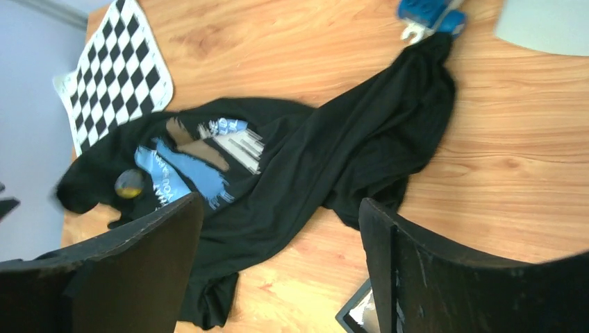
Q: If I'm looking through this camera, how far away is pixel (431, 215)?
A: Roughly 281 millimetres.
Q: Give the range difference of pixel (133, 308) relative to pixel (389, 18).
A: Approximately -238 millimetres.
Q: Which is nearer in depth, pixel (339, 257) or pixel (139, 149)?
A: Pixel (339, 257), I think.
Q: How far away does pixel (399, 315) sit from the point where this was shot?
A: Depth: 91 millimetres.
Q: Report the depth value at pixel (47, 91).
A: It's 697 millimetres away.
